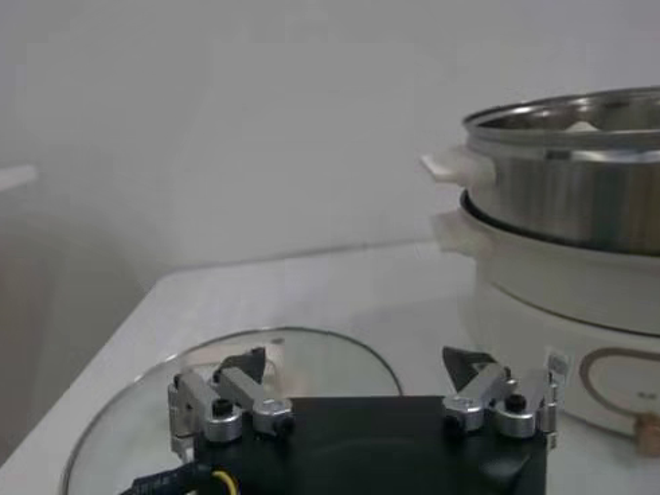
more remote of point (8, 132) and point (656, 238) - point (8, 132)
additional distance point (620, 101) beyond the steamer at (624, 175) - 20.5 centimetres
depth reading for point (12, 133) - 68.5 centimetres
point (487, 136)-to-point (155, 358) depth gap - 17.2 centimetres
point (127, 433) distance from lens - 38.7 centimetres
